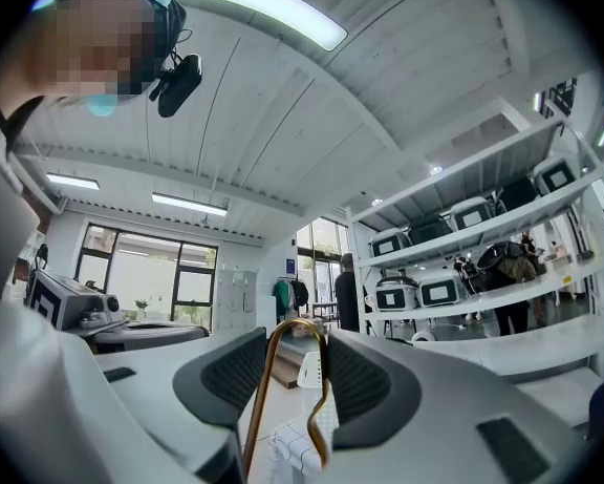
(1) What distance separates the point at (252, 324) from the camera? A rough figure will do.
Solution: 3.0 m
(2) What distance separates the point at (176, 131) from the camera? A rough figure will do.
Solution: 1.3 m
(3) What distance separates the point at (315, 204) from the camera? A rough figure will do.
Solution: 2.7 m
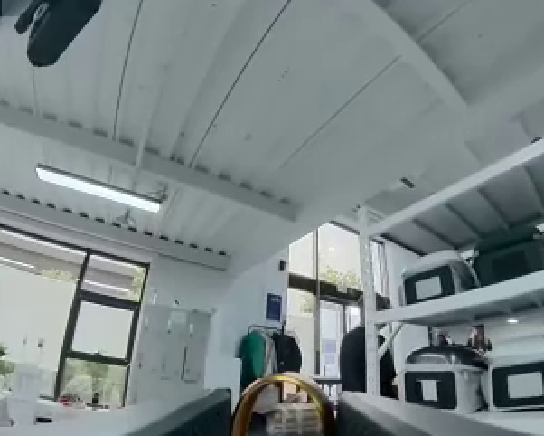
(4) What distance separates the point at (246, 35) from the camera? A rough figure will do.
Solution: 1.4 m
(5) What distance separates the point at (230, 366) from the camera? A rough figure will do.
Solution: 3.1 m
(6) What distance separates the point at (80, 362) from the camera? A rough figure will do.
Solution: 2.7 m
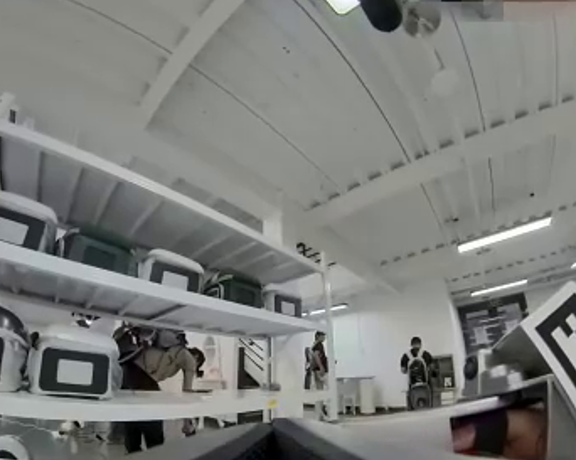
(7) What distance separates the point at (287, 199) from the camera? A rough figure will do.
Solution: 2.7 m
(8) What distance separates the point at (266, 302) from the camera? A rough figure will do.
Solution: 1.4 m
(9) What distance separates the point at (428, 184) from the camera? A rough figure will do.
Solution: 2.5 m
